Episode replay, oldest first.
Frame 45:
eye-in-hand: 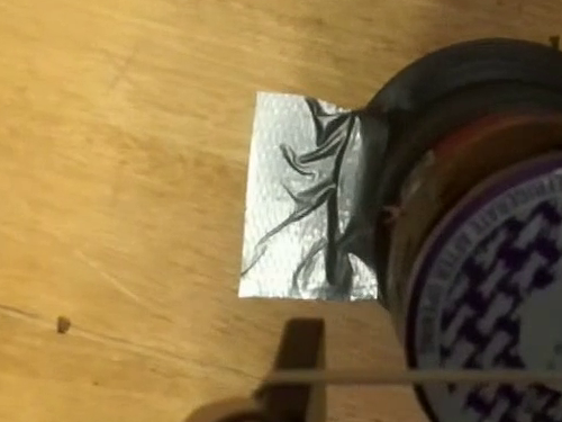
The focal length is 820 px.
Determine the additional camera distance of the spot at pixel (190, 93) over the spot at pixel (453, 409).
around 13.3 cm
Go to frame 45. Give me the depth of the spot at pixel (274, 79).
around 27.4 cm
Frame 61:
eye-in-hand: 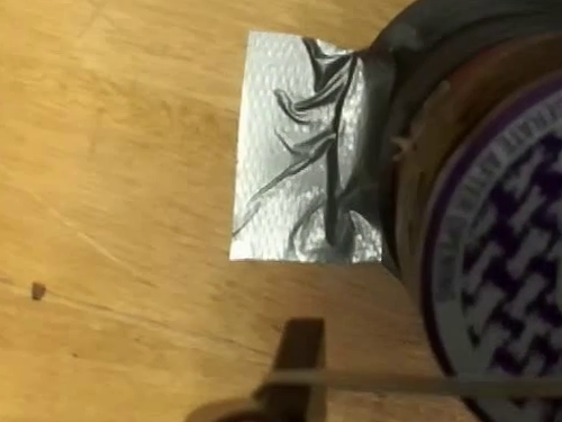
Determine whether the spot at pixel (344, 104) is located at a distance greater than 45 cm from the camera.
nope
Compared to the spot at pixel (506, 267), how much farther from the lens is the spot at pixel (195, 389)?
around 16.3 cm
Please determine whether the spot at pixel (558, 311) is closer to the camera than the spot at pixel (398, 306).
yep
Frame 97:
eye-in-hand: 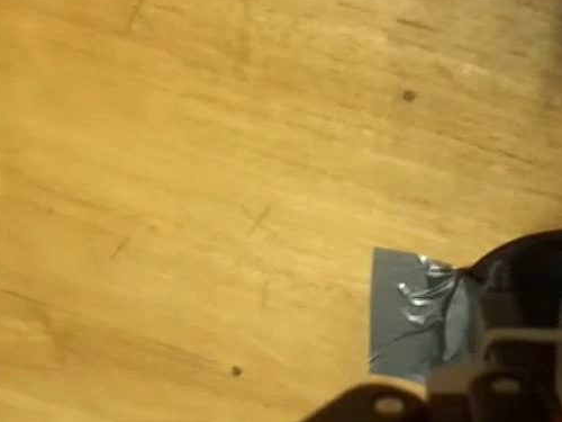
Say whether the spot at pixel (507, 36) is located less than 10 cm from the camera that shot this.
nope
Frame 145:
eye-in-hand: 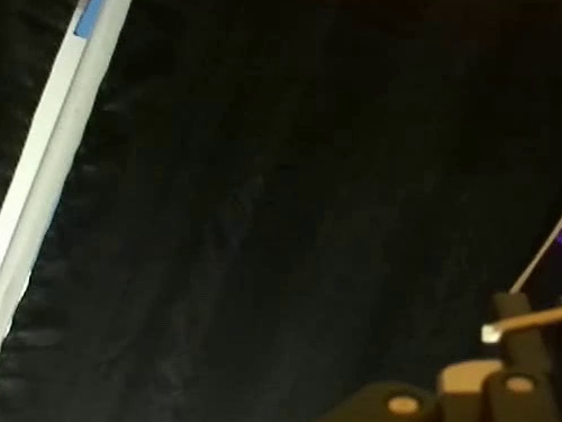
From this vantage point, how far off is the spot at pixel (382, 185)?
around 79.6 cm
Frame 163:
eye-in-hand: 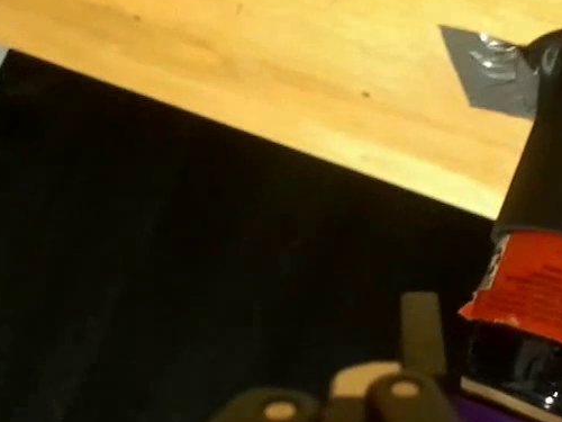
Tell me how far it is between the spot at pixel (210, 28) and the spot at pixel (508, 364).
around 25.1 cm
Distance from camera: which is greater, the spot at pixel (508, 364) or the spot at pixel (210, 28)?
the spot at pixel (210, 28)
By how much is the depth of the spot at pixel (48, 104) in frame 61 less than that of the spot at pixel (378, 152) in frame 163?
25.9 cm
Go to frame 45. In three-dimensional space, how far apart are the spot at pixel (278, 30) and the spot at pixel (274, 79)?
around 1.5 cm
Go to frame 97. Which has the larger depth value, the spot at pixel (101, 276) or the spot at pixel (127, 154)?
the spot at pixel (101, 276)
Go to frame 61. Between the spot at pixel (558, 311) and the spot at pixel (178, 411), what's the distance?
around 18.9 cm
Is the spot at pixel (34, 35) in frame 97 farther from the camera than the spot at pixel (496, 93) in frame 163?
nope
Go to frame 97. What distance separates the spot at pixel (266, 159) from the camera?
around 29.8 cm
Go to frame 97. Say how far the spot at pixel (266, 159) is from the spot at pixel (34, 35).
around 8.9 cm
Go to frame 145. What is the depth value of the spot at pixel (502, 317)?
around 15.0 cm
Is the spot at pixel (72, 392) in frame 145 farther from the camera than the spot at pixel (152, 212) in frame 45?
yep
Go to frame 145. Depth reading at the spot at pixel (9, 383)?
around 102.4 cm
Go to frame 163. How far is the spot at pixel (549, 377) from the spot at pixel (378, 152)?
around 28.3 cm
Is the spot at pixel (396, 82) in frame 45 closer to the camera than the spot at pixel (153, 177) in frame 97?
yep
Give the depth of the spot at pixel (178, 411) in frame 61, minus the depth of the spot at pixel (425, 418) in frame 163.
16.8 cm
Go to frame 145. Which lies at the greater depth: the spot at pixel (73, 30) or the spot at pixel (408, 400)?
the spot at pixel (73, 30)
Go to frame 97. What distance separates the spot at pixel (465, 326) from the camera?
around 31.1 cm
